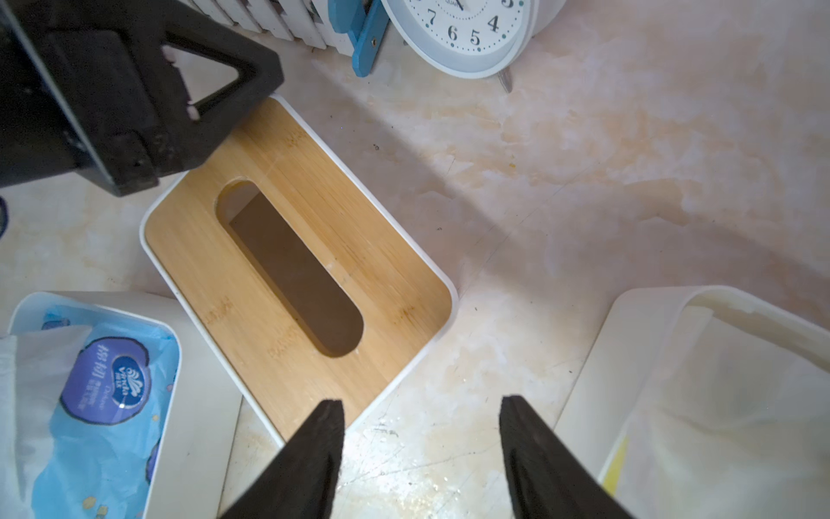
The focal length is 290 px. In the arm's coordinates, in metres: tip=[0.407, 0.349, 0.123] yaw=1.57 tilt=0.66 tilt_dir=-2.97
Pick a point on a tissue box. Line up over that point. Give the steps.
Tissue box: pixel (382, 269)
Going straight down, the gripper lands at: (438, 366)
Error right in the image ≈ -0.024 m
Error up in the image ≈ 0.053 m
Image right, in the arm's axes = (cos(yaw), sin(yaw)) = (cos(1.57), sin(1.57)) = (0.001, 1.000)
Image up, in the arm's axes = (-sin(yaw), cos(yaw)) = (-1.000, 0.001)
Move = error right × image right + error up × image up = -0.024 × (0.001, 1.000) + 0.053 × (-1.000, 0.001) = (-0.053, -0.024) m
New position = tip + move = (0.407, 0.349) + (-0.053, -0.024) = (0.354, 0.325) m
Length of the move = √((-0.053)² + (-0.024)²) = 0.058 m
Lined up before moving (within 0.02 m)? 0.058 ≥ 0.02, so no
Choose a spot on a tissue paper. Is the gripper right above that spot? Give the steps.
Tissue paper: pixel (104, 395)
Going straight down, the gripper lands at: (438, 366)
Error right in the image ≈ -0.186 m
Error up in the image ≈ -0.011 m
Image right, in the arm's axes = (cos(yaw), sin(yaw)) = (cos(1.57), sin(1.57)) = (0.001, 1.000)
Image up, in the arm's axes = (-sin(yaw), cos(yaw)) = (-1.000, 0.001)
Move = error right × image right + error up × image up = -0.186 × (0.001, 1.000) + (-0.011) × (-1.000, 0.001) = (0.011, -0.186) m
New position = tip + move = (0.407, 0.349) + (0.011, -0.186) = (0.418, 0.163) m
Length of the move = √(0.011² + (-0.186)²) = 0.186 m
Lined up (within 0.02 m)? 0.186 ≥ 0.02, so no
